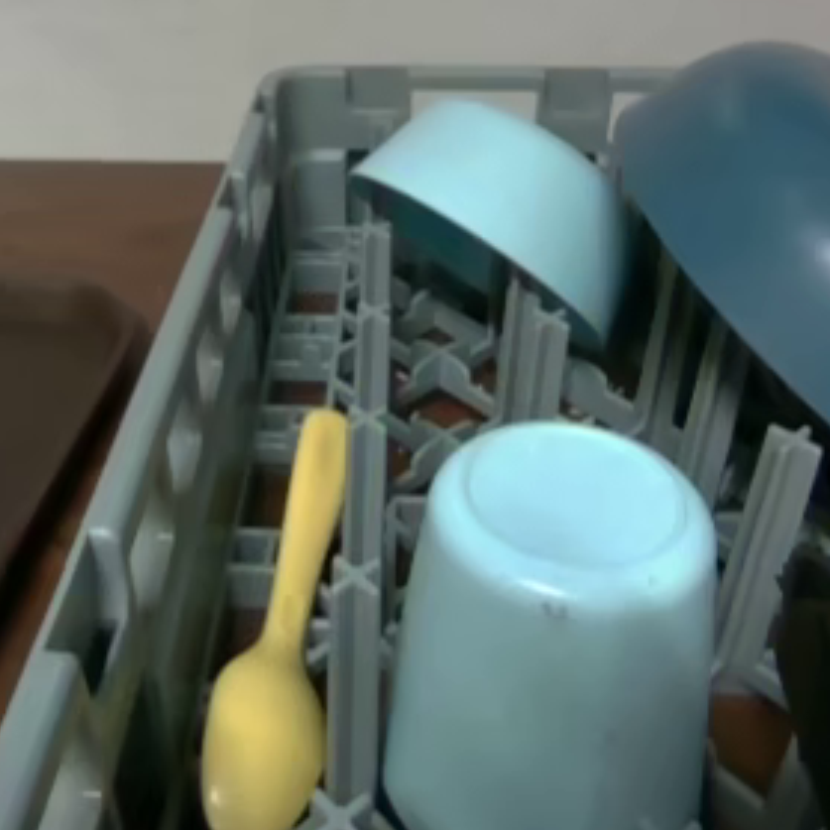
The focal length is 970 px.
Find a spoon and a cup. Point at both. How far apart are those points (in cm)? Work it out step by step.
Spoon: at (263, 757), depth ≈ 23.6 cm
Cup: at (560, 596), depth ≈ 17.6 cm
Gap across the image ≈ 8.1 cm
Depth gap = 23.6 − 17.6 = 6.0 cm
Total distance = √(gap across the image² + depth gap²) = √(8.1² + 6.0²) = 10.1 cm
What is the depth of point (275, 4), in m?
0.57
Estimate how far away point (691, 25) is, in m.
0.56
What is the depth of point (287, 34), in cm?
58.4
